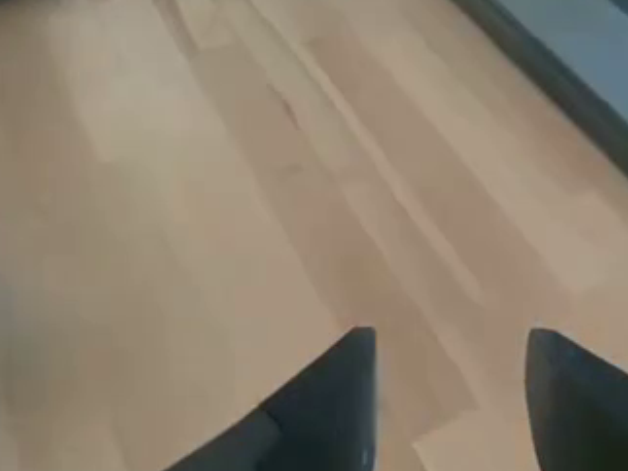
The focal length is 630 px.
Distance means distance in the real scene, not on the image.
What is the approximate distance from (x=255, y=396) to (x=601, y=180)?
0.951 feet

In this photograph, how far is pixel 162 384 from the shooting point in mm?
374

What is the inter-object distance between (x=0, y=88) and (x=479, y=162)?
0.379 m

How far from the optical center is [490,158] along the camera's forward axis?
1.516 feet

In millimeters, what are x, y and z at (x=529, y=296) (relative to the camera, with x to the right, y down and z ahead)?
(139, 39, 392)

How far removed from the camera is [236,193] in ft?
1.495

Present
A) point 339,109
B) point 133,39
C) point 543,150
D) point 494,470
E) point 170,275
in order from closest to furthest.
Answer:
point 494,470
point 170,275
point 543,150
point 339,109
point 133,39

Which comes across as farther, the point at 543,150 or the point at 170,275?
the point at 543,150

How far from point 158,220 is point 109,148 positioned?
0.081m

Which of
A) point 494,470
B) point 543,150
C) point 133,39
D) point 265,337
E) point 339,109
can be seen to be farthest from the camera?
point 133,39

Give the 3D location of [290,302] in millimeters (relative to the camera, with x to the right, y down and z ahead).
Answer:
(-13, 42, 401)

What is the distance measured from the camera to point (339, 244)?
42.5 cm

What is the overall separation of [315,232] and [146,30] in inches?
10.38

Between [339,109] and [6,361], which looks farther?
[339,109]

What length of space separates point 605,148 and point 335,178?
206mm

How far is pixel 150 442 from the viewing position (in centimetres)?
35.4

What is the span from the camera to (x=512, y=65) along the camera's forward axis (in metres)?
0.521

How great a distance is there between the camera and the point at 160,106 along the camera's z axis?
51.1cm

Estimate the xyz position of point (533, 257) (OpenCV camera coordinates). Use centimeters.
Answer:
(14.8, 1.5, 40.9)

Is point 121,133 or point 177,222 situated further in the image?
point 121,133

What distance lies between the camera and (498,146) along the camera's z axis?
0.468 metres

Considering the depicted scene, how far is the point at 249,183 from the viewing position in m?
0.460

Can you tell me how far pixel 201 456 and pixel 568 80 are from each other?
49.5 cm
